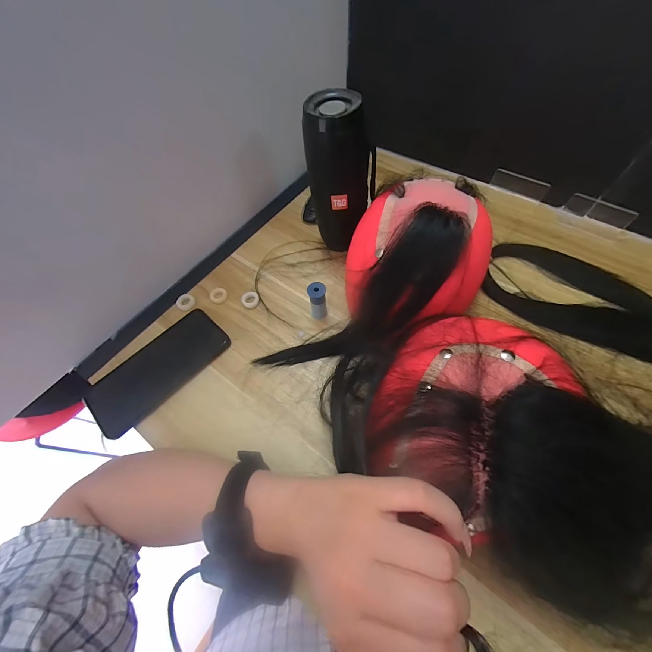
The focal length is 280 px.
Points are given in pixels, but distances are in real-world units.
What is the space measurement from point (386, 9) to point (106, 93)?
452 millimetres

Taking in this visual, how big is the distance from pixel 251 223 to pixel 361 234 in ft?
0.725

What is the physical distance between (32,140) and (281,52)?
0.379 m

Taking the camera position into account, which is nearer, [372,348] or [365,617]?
[365,617]

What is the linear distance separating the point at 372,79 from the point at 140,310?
0.537m

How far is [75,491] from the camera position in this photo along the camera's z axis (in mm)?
249

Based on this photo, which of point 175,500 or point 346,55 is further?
point 346,55

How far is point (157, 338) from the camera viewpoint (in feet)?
1.170

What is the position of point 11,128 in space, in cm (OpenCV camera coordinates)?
(-15.3, -9.6, 13.7)

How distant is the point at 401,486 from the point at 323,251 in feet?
1.113

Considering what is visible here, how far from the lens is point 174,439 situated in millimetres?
302

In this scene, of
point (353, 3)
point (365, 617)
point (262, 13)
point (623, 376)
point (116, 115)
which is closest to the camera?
point (365, 617)

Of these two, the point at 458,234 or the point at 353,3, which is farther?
the point at 353,3

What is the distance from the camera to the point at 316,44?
419mm

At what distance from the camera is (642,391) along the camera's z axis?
0.298m

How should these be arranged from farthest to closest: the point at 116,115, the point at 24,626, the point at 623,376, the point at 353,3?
1. the point at 353,3
2. the point at 623,376
3. the point at 116,115
4. the point at 24,626

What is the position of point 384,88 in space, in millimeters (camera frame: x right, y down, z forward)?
(105, -422, 502)

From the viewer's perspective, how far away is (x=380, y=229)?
285mm

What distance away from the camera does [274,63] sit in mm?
392

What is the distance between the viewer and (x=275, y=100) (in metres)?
0.415

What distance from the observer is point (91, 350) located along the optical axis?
1.159ft

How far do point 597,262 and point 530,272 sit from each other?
98 millimetres

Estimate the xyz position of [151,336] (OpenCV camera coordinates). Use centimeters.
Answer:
(-22.1, 1.3, 35.8)
